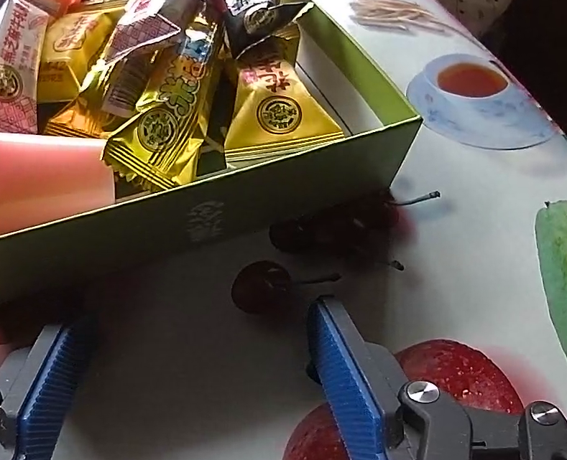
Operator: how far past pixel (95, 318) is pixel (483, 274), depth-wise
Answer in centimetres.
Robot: 3.2 cm.
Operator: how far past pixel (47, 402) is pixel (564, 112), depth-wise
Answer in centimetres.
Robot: 66.7 cm.
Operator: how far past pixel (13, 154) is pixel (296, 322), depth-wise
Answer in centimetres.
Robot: 3.1 cm.
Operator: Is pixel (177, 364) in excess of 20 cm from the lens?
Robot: No.
